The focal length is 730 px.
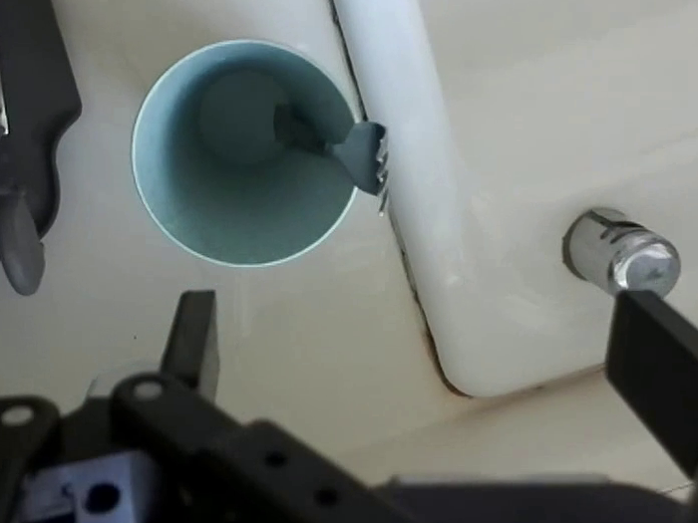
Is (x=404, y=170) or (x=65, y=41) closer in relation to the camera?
(x=65, y=41)

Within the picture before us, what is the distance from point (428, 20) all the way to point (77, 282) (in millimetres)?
342

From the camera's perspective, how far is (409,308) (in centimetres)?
46.2

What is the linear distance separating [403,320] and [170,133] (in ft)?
0.64

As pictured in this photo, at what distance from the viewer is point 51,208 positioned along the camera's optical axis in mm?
385

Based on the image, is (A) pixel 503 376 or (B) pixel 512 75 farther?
(B) pixel 512 75

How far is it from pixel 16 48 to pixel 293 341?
0.760ft

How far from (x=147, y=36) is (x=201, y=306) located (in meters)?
0.29

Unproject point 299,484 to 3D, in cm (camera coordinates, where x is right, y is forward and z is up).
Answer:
(-0.6, 8.7, -2.6)

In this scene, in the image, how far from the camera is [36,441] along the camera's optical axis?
0.10 m

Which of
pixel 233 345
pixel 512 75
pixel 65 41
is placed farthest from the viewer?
pixel 512 75

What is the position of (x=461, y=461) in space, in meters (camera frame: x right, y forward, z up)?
(0.068, 0.466, -0.123)

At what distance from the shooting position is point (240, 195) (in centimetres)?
38.5

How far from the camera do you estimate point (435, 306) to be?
45.7cm

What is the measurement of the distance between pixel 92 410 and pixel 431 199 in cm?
33.3

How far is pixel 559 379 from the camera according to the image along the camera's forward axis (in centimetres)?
48.8

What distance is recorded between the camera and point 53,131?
37.6 cm

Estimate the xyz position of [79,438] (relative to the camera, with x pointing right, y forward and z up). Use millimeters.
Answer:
(-41, 109, -27)

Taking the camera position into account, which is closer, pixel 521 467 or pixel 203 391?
pixel 203 391

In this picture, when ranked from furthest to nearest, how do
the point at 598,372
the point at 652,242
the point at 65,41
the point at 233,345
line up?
1. the point at 598,372
2. the point at 233,345
3. the point at 652,242
4. the point at 65,41

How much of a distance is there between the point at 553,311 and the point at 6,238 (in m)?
0.32

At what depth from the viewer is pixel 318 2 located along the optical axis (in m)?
0.40

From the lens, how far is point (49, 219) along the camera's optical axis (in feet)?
1.26
